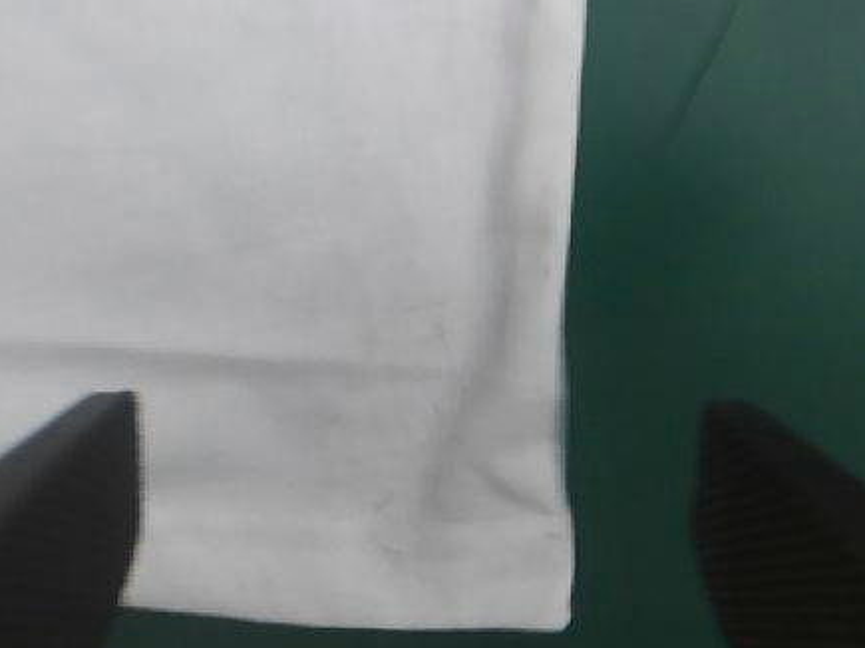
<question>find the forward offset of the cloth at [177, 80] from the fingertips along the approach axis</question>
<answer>75 mm ahead.</answer>
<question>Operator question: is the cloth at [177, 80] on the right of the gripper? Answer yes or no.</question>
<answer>no</answer>
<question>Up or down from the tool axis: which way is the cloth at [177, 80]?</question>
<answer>You'd move up.</answer>
